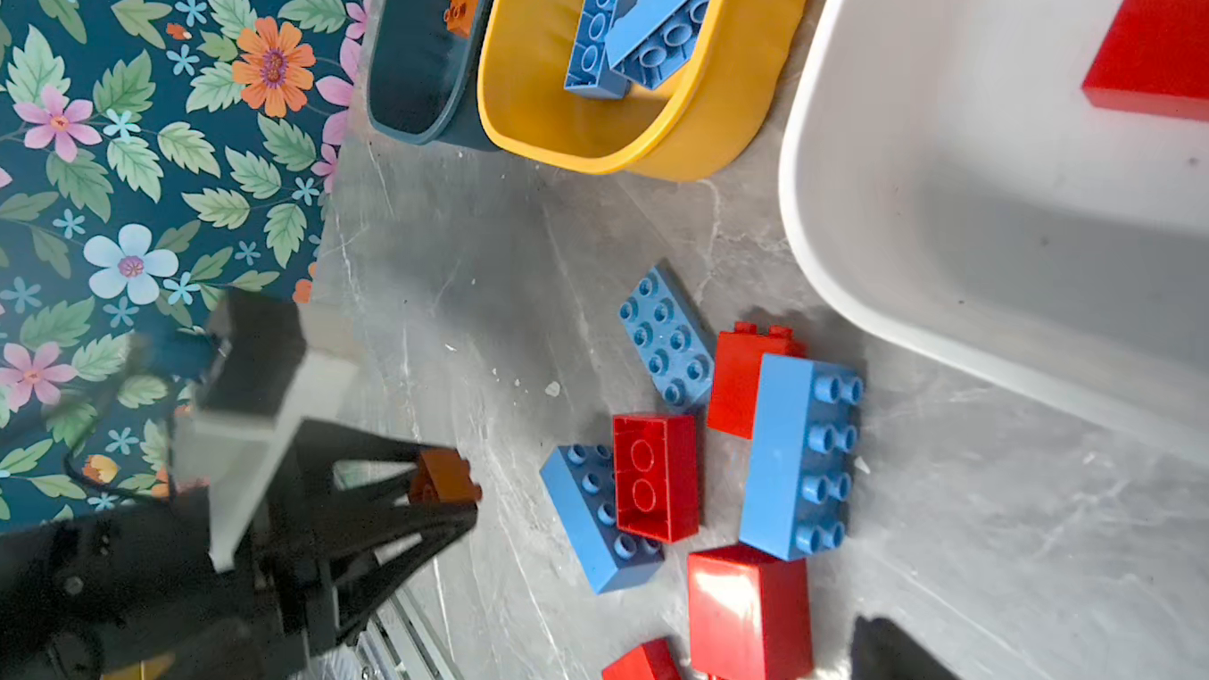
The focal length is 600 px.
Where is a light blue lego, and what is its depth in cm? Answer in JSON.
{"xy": [810, 393], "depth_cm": 20.4}
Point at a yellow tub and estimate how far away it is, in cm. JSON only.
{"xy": [674, 133], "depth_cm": 23.1}
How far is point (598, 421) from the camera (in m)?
0.321
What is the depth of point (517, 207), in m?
0.407
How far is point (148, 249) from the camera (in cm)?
73.5
